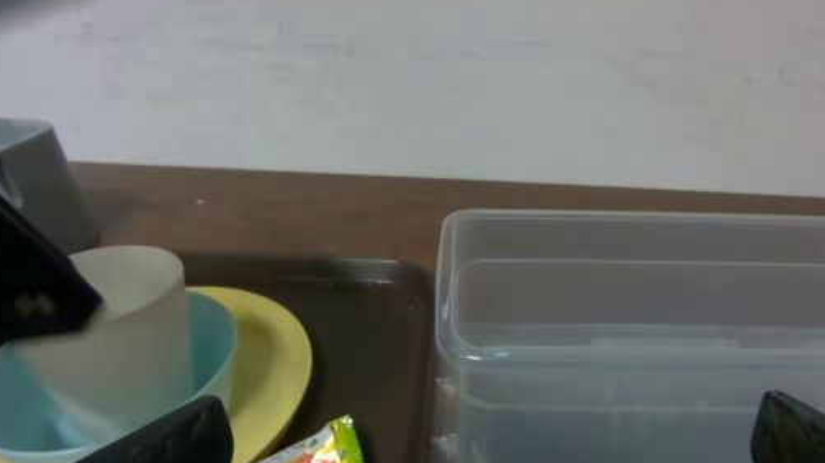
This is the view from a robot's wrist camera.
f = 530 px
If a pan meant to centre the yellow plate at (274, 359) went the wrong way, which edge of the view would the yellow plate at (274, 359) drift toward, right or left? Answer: left
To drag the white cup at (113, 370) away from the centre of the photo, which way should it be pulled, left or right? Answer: left
